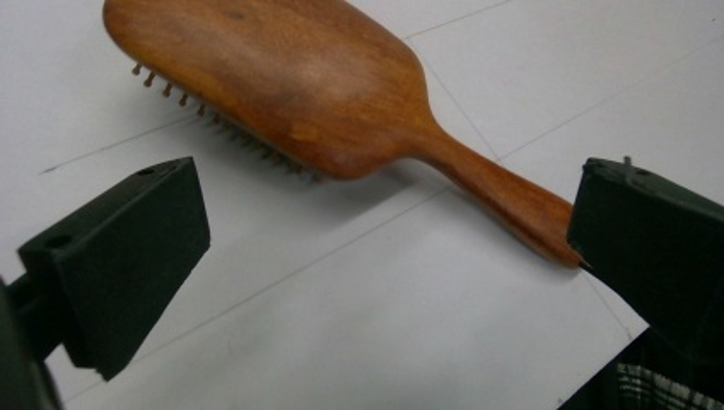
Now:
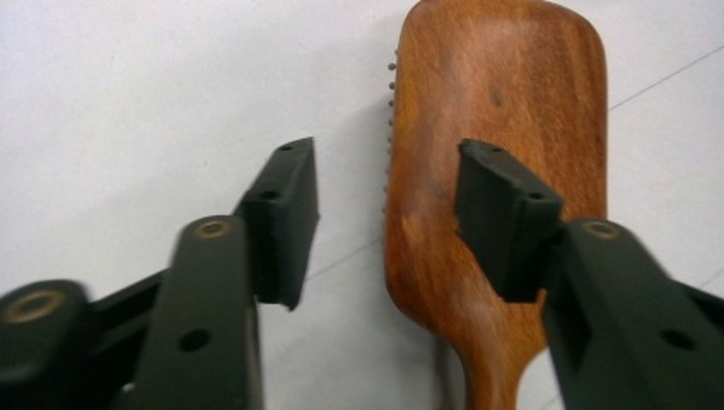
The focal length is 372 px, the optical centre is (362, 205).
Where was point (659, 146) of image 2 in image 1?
[502, 45]
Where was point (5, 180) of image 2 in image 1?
out of view
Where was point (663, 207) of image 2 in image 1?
[502, 87]
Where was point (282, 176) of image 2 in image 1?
on the gripper
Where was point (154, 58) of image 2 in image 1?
out of view
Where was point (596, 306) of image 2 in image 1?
on the gripper
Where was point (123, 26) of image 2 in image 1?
out of view
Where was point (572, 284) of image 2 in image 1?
on the gripper
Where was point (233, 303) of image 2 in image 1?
on the gripper
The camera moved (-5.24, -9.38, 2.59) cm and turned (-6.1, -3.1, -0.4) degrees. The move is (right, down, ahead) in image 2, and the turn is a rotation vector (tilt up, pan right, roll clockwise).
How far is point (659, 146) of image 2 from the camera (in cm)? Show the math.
In image 1: (502, 45)
Lens distortion: small
With the camera's turn undone = (502, 45) rotated by (6.1, 3.1, 0.4) degrees = (535, -8)
Shift in y = -8 - 146 = -154 px
Pixels from centre = -8 - 205 = -213 px
Depth = (focal length · move down - pixels from centre · move ahead) / shift = (372 · (-9.38) - (-213) · 2.59) / (-154) = (-3489.36 - (-551.67)) / (-154) = -2937.69 / (-154) = 19.1 cm
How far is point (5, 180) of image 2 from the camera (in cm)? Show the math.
In image 1: out of view, so can't triangulate
Depth by eye ≈ 15.1 cm
